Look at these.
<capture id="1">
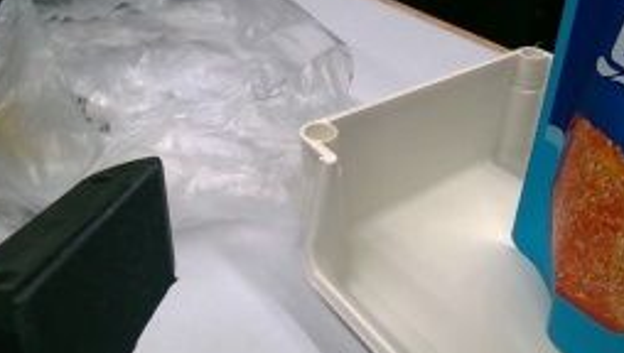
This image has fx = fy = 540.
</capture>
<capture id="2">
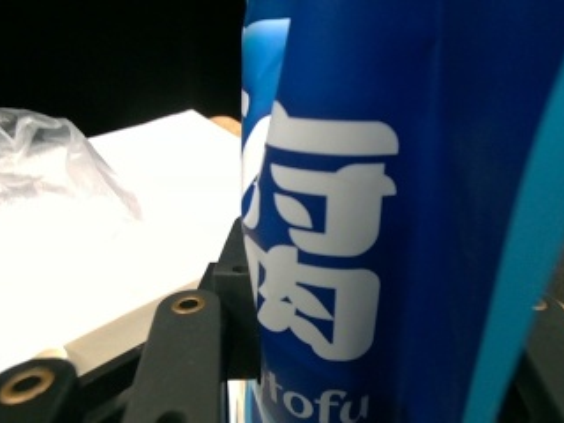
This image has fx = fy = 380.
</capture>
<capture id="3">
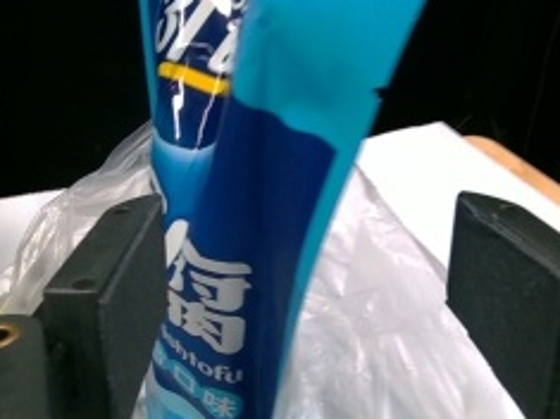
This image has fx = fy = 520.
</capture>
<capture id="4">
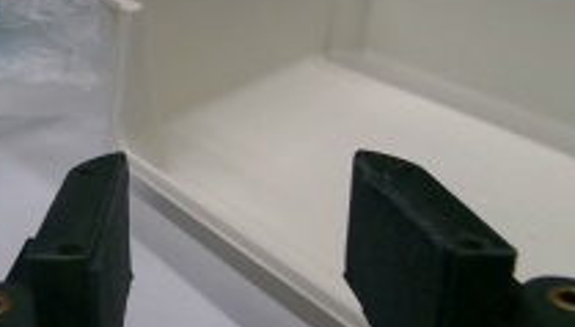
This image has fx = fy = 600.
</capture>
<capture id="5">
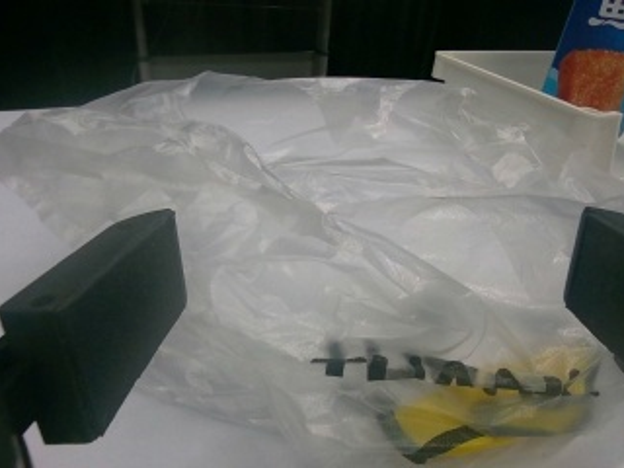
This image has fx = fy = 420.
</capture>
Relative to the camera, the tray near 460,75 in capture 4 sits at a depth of 13.5 inches.
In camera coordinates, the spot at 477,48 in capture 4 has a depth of 13.1 inches.
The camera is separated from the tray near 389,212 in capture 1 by 13.0 inches.
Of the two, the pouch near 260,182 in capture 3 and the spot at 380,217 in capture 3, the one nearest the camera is the pouch near 260,182 in capture 3.
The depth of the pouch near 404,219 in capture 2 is 2.2 inches.
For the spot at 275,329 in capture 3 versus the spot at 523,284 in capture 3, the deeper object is the spot at 275,329 in capture 3.
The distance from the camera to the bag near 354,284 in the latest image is 5.8 inches.
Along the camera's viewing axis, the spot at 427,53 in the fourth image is 13.8 inches out.
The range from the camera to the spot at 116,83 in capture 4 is 9.3 inches.
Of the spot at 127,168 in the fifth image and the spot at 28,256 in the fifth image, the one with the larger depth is the spot at 28,256 in the fifth image.
